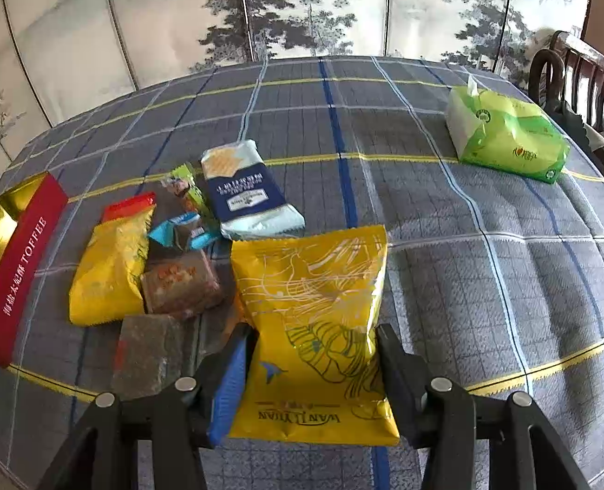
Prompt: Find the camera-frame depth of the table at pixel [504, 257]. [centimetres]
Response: ~17.7 centimetres

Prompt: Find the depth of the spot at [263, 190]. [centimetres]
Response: ~21.8 centimetres

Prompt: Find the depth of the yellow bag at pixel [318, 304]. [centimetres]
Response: ~10.7 centimetres

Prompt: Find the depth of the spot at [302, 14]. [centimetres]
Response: ~72.5 centimetres

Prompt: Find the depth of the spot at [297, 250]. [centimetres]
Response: ~12.6 centimetres

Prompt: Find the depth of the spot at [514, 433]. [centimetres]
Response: ~4.6 centimetres

